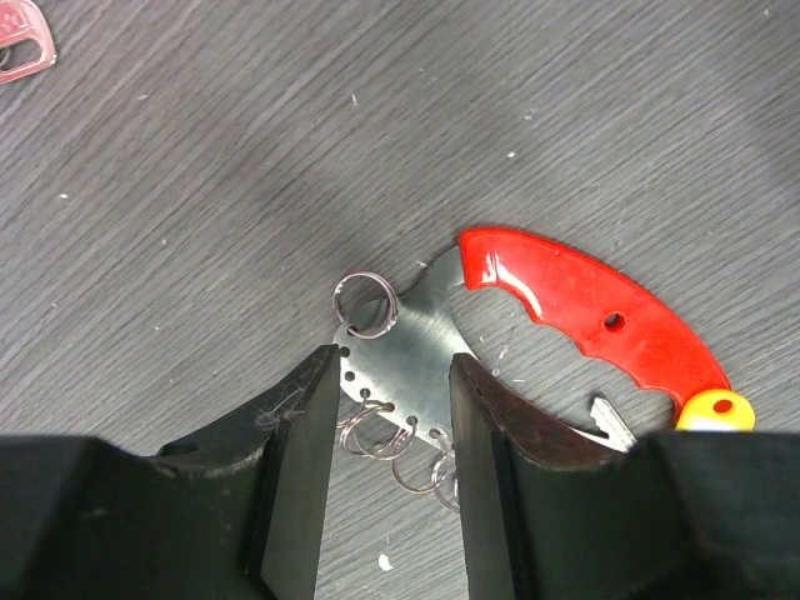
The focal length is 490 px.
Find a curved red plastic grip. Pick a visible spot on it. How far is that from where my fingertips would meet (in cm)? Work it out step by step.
Where the fingertips would meet: pixel (392, 357), depth ≈ 14.9 cm
Curved red plastic grip: pixel (618, 324), depth ≈ 16.6 cm
Forward = object depth − fingertip depth = 16.6 − 14.9 = 1.7 cm
Right of the fingertips ≈ 7.6 cm
Down from the fingertips ≈ -0.9 cm
Distance = √(forward² + right² + down²) = √(1.7² + 7.6² + (-0.9)²) = 7.8 cm
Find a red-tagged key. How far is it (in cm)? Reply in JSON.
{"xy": [23, 24], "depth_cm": 14.3}
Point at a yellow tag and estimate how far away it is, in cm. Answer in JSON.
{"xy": [715, 409], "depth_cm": 17.2}
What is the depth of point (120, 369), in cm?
18.3
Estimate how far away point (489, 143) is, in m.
0.151
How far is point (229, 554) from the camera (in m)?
0.064
